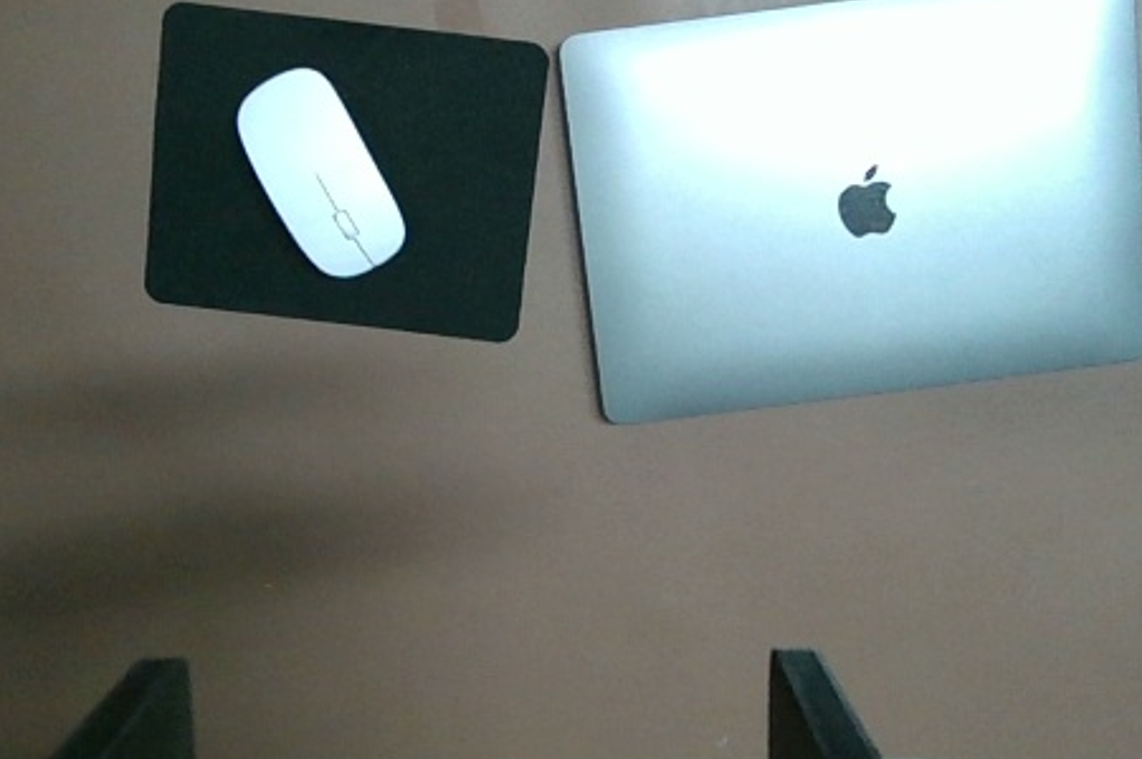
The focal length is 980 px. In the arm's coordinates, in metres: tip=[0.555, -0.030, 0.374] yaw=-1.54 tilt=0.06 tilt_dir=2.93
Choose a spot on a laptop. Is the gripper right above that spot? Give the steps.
Laptop: pixel (874, 193)
Spot straight below the gripper: (539, 316)
Gap right in the image ≈ 0.180 m
Gap up in the image ≈ 0.065 m
Image right, in the arm's axes = (cos(yaw), sin(yaw)) = (cos(-1.54), sin(-1.54)) = (0.031, -1.000)
Image up, in the arm's axes = (-sin(yaw), cos(yaw)) = (1.000, 0.031)
Move = gap right × image right + gap up × image up = 0.180 × (0.031, -1.000) + 0.065 × (1.000, 0.031) = (0.071, -0.178) m
Goal = tip + move = (0.555, -0.030) + (0.071, -0.178) = (0.626, -0.208) m
Length of the move = √(0.071² + (-0.178)²) = 0.192 m
Lined up (within 0.02 m)? 0.192 ≥ 0.02, so no
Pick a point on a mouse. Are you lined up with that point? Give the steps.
Mouse: pixel (312, 160)
Spot straight below the gripper: (539, 316)
Gap right in the image ≈ -0.115 m
Gap up in the image ≈ 0.087 m
Image right, in the arm's axes = (cos(yaw), sin(yaw)) = (cos(-1.54), sin(-1.54)) = (0.031, -1.000)
Image up, in the arm's axes = (-sin(yaw), cos(yaw)) = (1.000, 0.031)
Move = gap right × image right + gap up × image up = -0.115 × (0.031, -1.000) + 0.087 × (1.000, 0.031) = (0.083, 0.118) m
Goal = tip + move = (0.555, -0.030) + (0.083, 0.118) = (0.638, 0.088) m
Length of the move = √(0.083² + 0.118²) = 0.144 m
Lined up (within 0.02 m)? 0.144 ≥ 0.02, so no
